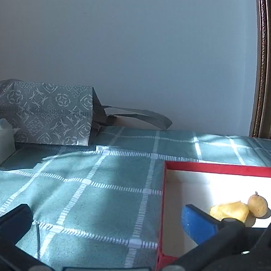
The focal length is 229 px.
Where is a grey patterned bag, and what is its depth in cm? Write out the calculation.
Pixel: (41, 116)
Opposite edges: (70, 145), (76, 85)
Size in pixels = sqrt((76 - 70)^2 + (145 - 85)^2) = 60 px
Real size ≈ 11.5 cm
Depth = focal length * real size / size in pixels = 229 * 11.5 / 60 = 43.9 cm
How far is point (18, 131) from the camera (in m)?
0.456
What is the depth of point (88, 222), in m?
0.258
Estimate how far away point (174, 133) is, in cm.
52.8
